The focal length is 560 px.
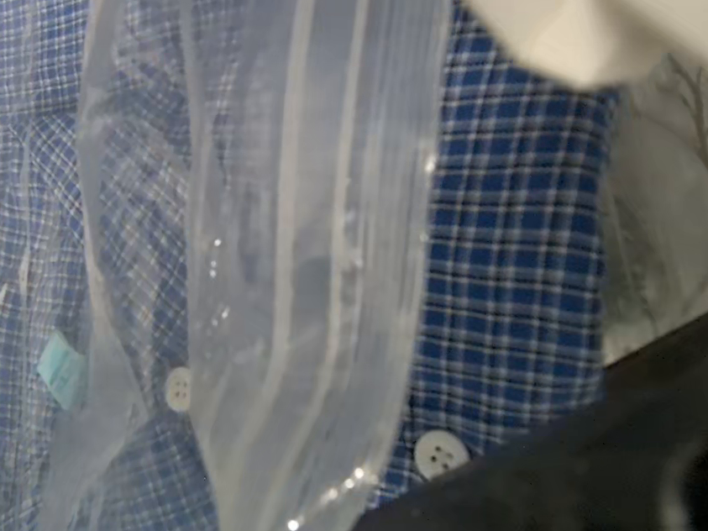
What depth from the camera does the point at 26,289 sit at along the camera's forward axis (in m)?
0.214

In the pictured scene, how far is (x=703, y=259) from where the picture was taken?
16.1 cm

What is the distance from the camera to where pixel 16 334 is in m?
0.214

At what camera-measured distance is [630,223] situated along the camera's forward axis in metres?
0.165

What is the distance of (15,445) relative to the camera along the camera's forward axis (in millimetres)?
211

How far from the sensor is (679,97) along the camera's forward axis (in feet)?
0.537

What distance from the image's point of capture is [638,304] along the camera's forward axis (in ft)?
0.537

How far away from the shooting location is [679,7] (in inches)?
2.37

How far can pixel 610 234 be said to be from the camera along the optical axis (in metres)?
0.166
